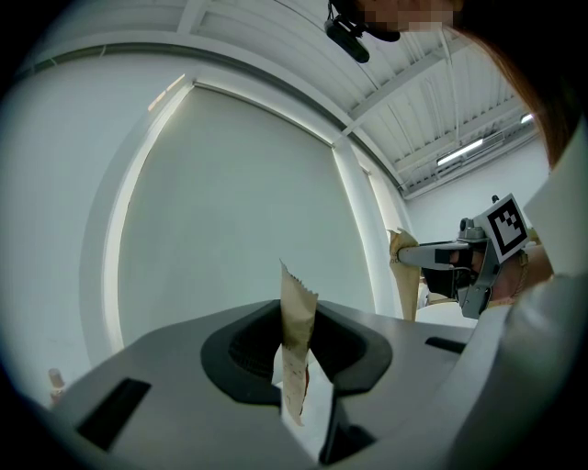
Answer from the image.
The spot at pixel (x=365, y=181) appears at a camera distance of 150.2 centimetres.
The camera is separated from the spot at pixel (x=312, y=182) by 107.5 centimetres.
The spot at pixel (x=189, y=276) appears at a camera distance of 42.1 centimetres.
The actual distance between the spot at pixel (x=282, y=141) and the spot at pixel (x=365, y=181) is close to 107.2 centimetres.
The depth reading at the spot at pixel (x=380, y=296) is 113.2 centimetres.
